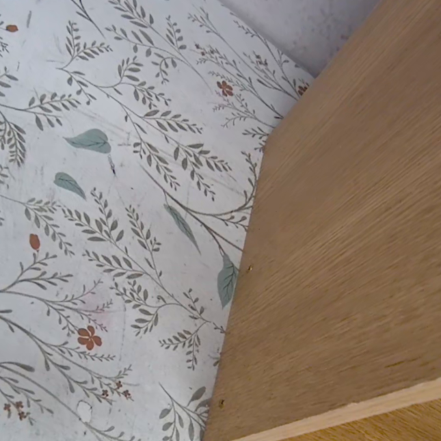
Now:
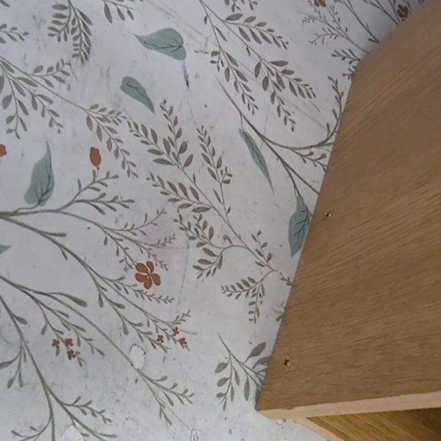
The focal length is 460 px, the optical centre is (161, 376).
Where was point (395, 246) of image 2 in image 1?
[297, 290]
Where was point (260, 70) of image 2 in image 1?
[178, 153]
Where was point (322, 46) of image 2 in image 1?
[233, 128]
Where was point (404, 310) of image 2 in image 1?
[304, 344]
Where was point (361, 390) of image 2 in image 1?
[277, 418]
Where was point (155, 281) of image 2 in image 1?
[96, 342]
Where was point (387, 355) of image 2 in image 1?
[294, 385]
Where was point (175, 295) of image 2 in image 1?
[116, 353]
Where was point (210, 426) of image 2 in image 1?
out of view
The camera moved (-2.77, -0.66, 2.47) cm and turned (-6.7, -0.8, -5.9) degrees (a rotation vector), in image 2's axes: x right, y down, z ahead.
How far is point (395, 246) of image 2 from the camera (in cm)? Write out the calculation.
Match in image 1: (297, 290)
Lens distortion: small, but non-square pixels can throw off triangulation
Depth ≈ 21.4 cm
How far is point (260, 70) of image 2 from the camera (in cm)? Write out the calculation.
Match in image 1: (178, 153)
Lens distortion: small, but non-square pixels can throw off triangulation
Depth ≈ 29.1 cm
